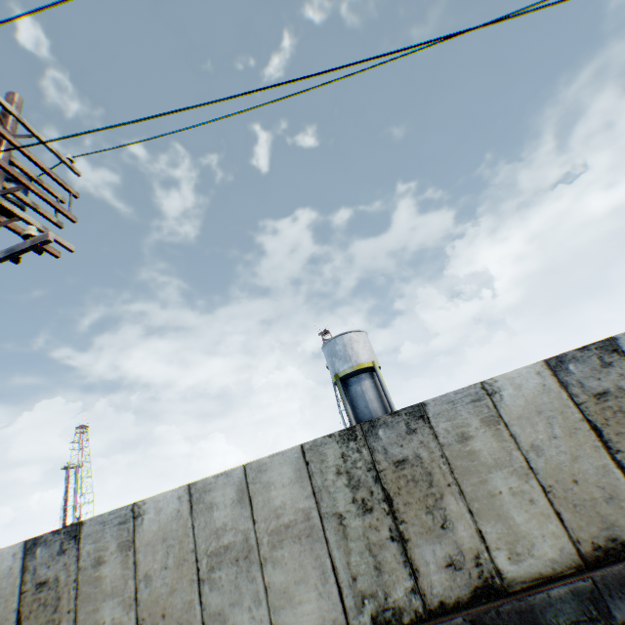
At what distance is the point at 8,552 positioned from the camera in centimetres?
646

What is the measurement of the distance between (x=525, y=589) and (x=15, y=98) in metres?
11.1

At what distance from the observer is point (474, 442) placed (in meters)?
5.58

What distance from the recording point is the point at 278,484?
5.95m

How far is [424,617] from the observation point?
4.77 m

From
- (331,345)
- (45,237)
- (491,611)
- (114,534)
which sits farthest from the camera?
(331,345)

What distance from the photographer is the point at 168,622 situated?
17.7ft

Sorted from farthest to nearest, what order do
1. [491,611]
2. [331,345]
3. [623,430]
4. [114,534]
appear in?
[331,345]
[114,534]
[623,430]
[491,611]

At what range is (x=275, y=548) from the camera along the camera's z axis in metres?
5.53

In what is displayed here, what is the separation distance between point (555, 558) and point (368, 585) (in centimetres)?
288

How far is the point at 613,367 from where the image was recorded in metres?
5.62

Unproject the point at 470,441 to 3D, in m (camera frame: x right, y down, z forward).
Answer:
(2.82, 2.32, 5.59)

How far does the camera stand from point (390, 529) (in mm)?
5305

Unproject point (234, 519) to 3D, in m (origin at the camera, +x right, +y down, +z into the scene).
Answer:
(-1.46, 3.87, 5.86)

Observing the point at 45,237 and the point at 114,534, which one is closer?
the point at 45,237

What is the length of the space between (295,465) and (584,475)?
15.9 ft

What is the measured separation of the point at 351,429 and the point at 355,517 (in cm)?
145

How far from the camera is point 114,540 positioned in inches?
242

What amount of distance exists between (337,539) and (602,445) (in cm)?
470

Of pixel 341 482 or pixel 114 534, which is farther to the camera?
pixel 114 534

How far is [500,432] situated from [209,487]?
5.58m

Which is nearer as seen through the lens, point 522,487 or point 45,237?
point 45,237

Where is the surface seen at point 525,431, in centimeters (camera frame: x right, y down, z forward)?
(375, 208, 549)
